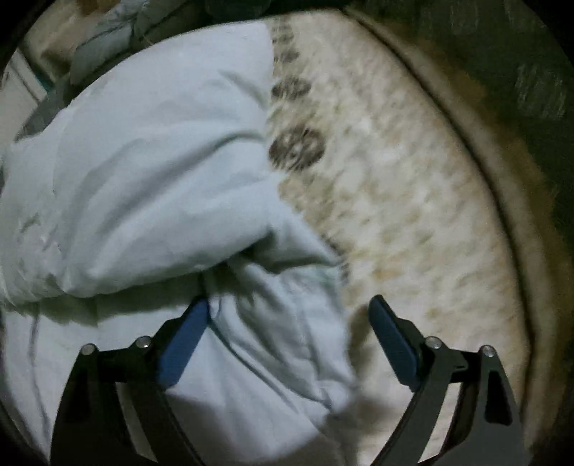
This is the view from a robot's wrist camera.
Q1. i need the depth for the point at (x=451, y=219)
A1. roughly 0.124 m

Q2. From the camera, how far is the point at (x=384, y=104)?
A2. roughly 0.173 m

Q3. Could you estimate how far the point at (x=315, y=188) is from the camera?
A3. roughly 0.148 m

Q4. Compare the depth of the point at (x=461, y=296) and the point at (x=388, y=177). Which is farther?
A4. the point at (x=388, y=177)

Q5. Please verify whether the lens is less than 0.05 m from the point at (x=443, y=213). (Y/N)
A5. N

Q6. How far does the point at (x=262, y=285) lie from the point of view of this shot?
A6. roughly 0.106 m

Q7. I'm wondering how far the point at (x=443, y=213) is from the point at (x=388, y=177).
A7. roughly 0.048 m

